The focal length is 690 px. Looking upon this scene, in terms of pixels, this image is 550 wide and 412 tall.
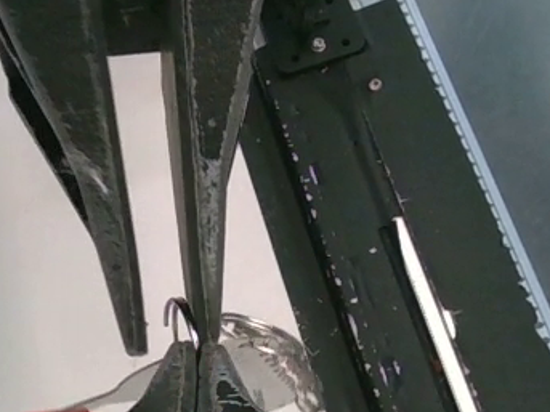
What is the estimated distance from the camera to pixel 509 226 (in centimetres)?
49.6

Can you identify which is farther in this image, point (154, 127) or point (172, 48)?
point (154, 127)

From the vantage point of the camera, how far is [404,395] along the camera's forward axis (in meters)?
0.459

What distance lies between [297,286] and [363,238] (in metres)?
0.058

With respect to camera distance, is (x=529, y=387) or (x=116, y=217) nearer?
(x=116, y=217)

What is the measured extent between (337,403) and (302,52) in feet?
0.873

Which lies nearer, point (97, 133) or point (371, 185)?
point (97, 133)

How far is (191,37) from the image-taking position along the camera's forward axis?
0.125 metres

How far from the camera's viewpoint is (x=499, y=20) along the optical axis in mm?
557

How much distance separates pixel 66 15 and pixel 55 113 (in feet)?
0.056

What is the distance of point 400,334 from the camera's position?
1.553 feet

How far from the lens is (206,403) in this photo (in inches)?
4.14

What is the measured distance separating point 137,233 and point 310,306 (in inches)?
5.52

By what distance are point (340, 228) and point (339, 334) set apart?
0.076m

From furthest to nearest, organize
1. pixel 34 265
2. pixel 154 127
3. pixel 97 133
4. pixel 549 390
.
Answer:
pixel 154 127, pixel 34 265, pixel 549 390, pixel 97 133

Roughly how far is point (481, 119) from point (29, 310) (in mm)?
362

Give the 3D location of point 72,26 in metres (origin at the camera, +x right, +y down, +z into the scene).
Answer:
(-0.035, -0.031, 0.119)

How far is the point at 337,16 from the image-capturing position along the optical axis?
55.8 cm

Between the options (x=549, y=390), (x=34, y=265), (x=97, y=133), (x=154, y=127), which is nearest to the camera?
(x=97, y=133)

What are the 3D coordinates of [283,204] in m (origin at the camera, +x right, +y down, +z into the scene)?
(0.004, 0.000, 0.524)

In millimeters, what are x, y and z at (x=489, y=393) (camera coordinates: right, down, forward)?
(139, 123, 454)

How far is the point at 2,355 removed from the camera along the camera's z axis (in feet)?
1.587

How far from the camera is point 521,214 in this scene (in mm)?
499
